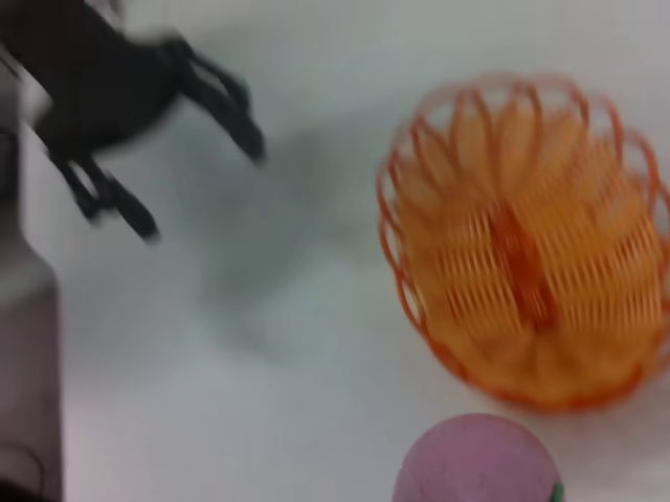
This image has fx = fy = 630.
i need the depth for the basket at (529, 235)
I need it in centimetres. Digits only.
Answer:
32.4
So which is further, the spot at pixel (363, 109) or the spot at pixel (112, 93)?
Answer:
spot at pixel (363, 109)
In this picture, how far from the camera is the spot at pixel (157, 77) (centimetres)? Digits only.
Answer:
33.6
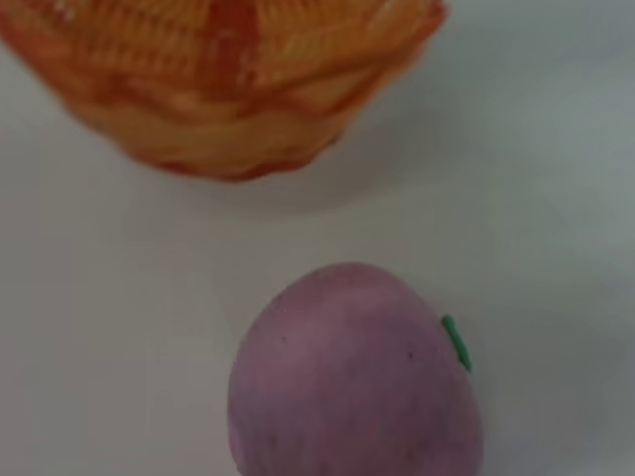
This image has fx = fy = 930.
i need the depth for the spot at pixel (396, 425)
I need it in centimetres. Digits only.
Answer:
21.1
So which is further, the spot at pixel (586, 172) or the spot at pixel (586, 51)?
Answer:
spot at pixel (586, 51)
In this picture, how far from the camera is the spot at pixel (332, 200) (centimetres)? Digits only.
Answer:
31.8
